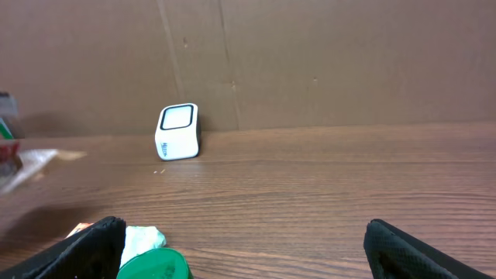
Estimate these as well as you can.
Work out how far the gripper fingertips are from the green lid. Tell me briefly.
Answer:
I'd put it at 6.0 inches.
